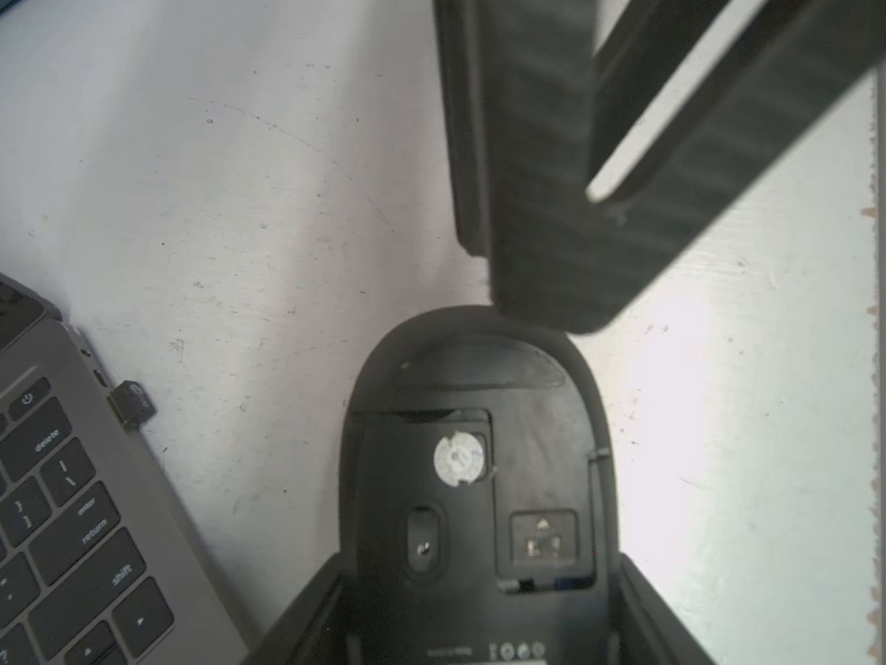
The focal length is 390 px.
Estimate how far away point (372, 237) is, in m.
0.151
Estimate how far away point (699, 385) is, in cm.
12.9
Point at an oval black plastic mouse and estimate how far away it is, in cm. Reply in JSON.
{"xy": [476, 483], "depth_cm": 8.7}
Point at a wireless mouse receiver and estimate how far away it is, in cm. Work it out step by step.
Pixel: (131, 403)
Edge pixels: (120, 383), (143, 424)
Span in pixels = √((143 − 120)² + (424 − 383)²) = 47 px
True span ≈ 1.6 cm
Depth = focal length × true span ÷ span in pixels = 390 × 1.6 ÷ 47 = 13.3 cm
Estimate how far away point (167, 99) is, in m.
0.176
